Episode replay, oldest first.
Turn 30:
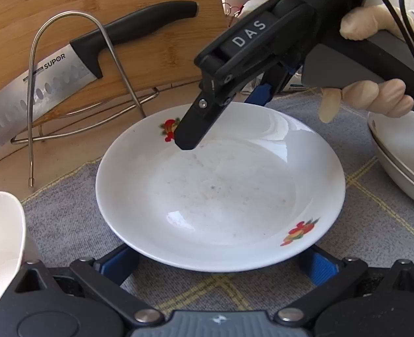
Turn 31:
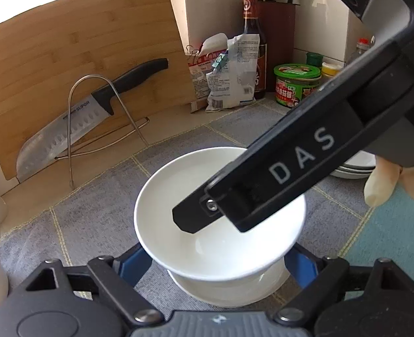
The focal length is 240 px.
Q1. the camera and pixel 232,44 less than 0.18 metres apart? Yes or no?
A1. No

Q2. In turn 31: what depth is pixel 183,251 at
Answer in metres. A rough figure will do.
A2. Around 0.15 metres

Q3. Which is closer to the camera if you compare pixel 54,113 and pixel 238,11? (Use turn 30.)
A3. Pixel 54,113

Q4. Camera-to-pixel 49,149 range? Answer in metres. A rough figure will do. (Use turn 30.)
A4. Around 0.25 metres

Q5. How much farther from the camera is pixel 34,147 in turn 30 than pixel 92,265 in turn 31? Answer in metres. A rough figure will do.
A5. 0.17 metres

